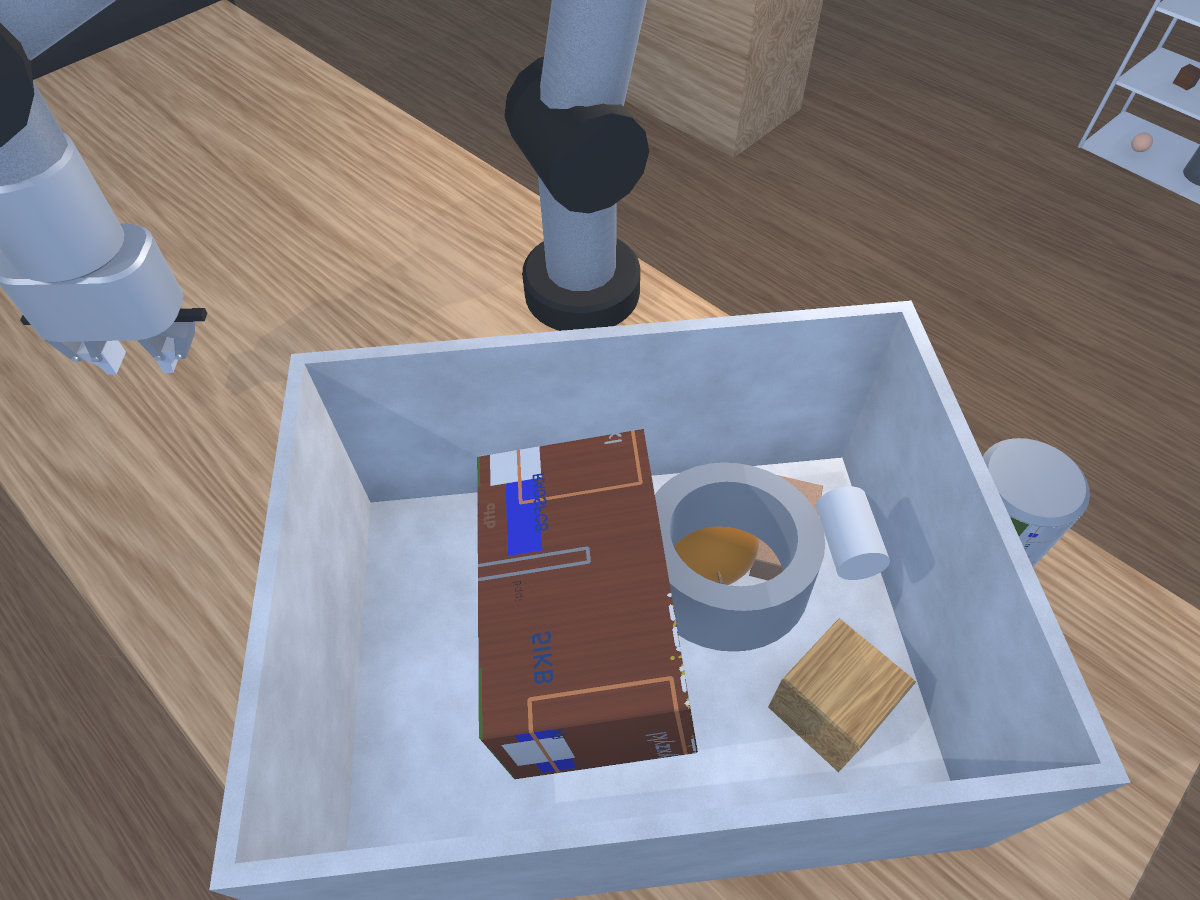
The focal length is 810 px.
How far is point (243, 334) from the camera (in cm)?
75.2
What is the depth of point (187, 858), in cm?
107.9
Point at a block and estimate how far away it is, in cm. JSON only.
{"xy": [839, 694], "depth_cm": 49.1}
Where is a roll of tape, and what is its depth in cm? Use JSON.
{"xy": [755, 515], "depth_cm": 52.4}
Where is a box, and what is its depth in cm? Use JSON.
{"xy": [576, 611], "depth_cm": 38.4}
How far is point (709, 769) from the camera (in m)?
0.522
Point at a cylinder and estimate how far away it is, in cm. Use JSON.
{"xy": [852, 533], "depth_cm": 45.9}
